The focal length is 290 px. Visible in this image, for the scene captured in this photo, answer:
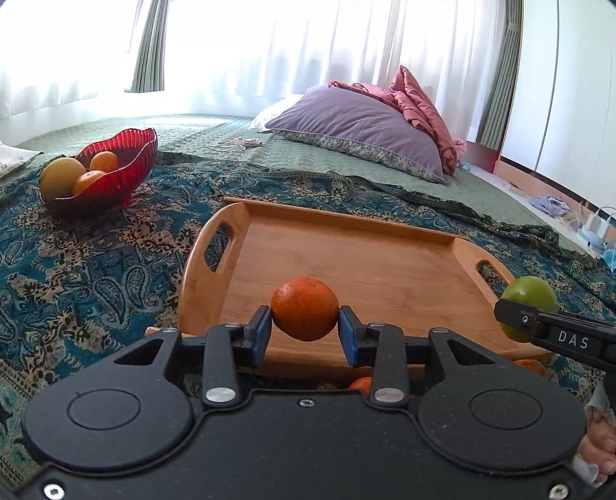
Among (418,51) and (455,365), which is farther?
(418,51)

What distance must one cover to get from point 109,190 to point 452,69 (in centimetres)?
188.1

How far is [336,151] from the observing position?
3.278ft

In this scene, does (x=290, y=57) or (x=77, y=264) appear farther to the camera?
(x=290, y=57)

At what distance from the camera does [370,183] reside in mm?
630

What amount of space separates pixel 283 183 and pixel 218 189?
0.479 feet

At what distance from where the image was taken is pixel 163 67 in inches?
50.74

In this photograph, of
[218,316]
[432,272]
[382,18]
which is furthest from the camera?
[382,18]

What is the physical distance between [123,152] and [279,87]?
1.30 meters

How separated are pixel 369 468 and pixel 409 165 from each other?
96.8cm

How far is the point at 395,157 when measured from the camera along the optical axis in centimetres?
90.9

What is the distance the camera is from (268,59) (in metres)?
1.41

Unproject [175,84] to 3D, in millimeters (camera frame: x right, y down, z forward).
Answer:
(-790, -958, 1417)

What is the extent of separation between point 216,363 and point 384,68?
5.779 ft

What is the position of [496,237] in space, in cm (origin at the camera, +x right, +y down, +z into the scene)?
(40.8, -1.1, 52.2)

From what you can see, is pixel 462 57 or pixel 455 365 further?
pixel 462 57

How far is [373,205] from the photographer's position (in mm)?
532

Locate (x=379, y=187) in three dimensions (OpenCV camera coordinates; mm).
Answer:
(163, -123, 619)

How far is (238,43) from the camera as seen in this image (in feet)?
4.38

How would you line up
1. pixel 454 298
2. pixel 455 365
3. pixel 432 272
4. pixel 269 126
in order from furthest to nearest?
1. pixel 269 126
2. pixel 432 272
3. pixel 454 298
4. pixel 455 365

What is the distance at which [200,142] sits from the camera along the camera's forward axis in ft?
2.71

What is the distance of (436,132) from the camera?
100.1cm

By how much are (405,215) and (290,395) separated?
1.632 feet
